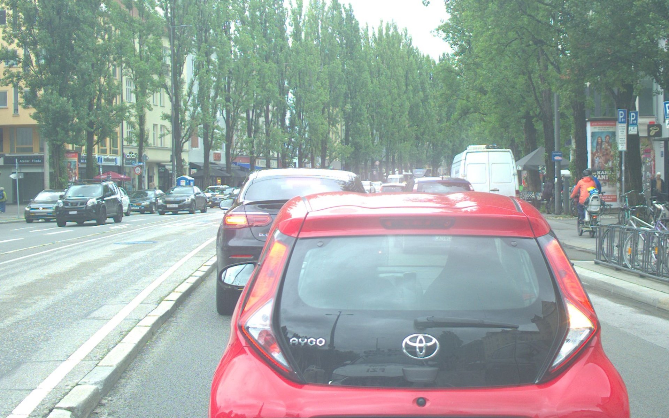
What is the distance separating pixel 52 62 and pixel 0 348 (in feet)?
223

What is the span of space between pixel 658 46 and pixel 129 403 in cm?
2273

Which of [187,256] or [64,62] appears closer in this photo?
[187,256]

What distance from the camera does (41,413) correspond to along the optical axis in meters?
7.29

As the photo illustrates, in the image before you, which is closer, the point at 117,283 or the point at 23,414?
the point at 23,414

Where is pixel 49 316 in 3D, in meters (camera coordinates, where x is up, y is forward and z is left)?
(-1.16, 12.49, 2.96)

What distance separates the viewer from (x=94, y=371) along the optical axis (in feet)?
28.8

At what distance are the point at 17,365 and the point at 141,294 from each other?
17.8ft

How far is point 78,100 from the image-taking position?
241 ft

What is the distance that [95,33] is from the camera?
247ft

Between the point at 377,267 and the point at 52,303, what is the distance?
8.69 m

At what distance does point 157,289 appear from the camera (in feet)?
49.4

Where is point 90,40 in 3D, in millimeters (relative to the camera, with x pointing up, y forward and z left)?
(10276, 74965, 15212)

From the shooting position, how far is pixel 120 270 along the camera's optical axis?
18396mm

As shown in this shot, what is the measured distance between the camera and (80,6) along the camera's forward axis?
2927 inches

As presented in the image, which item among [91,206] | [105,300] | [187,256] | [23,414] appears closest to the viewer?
[23,414]

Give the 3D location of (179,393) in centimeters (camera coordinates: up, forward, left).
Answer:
(-134, 851, 109)

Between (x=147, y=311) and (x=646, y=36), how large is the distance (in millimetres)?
22980

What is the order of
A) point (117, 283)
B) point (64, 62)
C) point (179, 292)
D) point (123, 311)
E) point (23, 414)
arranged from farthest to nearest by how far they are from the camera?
1. point (64, 62)
2. point (117, 283)
3. point (179, 292)
4. point (123, 311)
5. point (23, 414)

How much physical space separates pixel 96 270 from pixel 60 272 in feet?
1.86

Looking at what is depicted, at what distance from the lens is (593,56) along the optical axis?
32.4 metres

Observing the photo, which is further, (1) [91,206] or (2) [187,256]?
(1) [91,206]

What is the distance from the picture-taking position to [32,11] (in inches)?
2952
